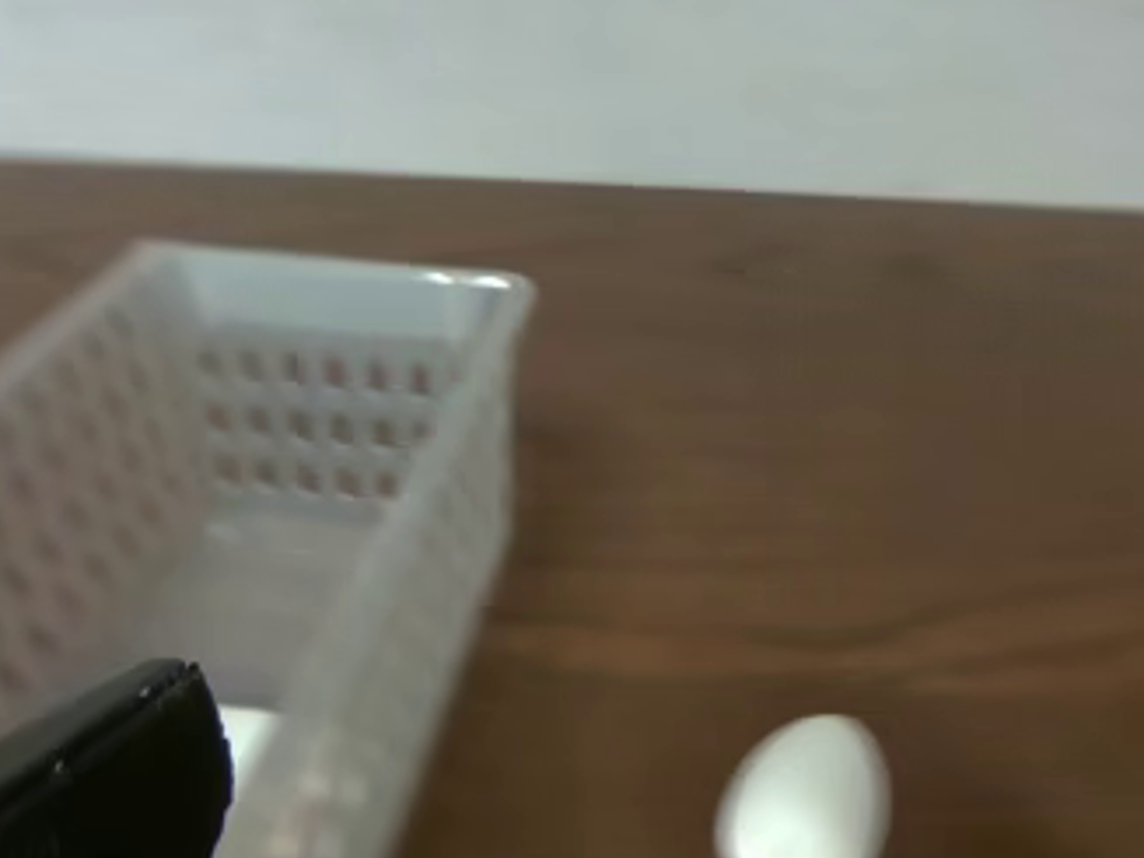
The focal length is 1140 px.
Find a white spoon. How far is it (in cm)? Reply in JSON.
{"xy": [802, 800], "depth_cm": 28.8}
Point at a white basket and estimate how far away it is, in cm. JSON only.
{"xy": [204, 485], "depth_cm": 36.3}
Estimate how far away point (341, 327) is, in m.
0.332
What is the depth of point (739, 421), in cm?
43.9
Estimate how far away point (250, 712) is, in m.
0.301
